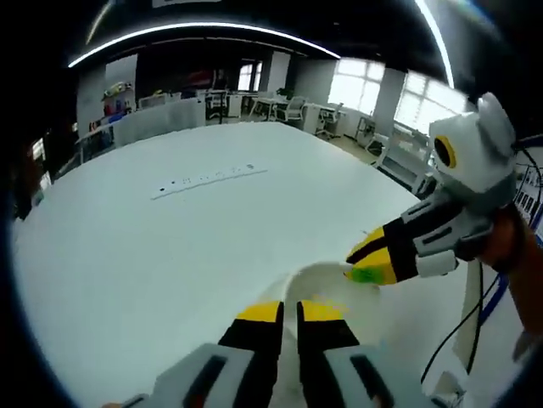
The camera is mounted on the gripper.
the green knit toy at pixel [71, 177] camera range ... not found
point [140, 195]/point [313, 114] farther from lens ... point [313, 114]
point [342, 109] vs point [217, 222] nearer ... point [217, 222]
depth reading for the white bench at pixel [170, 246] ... 0.229 m
